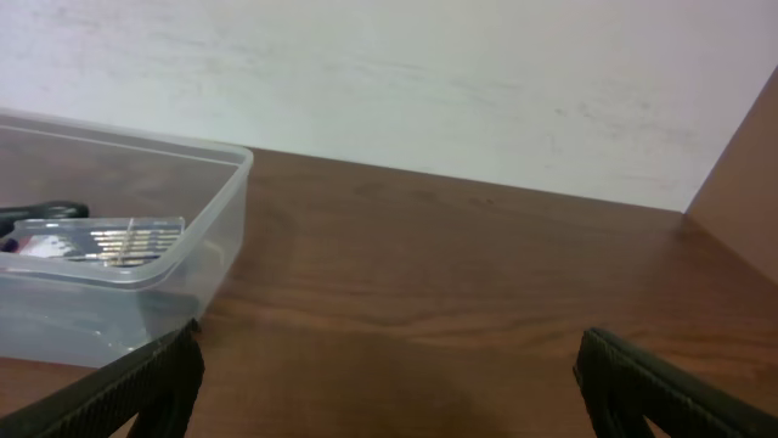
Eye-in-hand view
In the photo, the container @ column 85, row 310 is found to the left of the gripper.
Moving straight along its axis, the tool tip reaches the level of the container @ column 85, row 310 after 4.3 inches.
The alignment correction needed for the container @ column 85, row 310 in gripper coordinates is 6.8 inches left and 2.8 inches down.
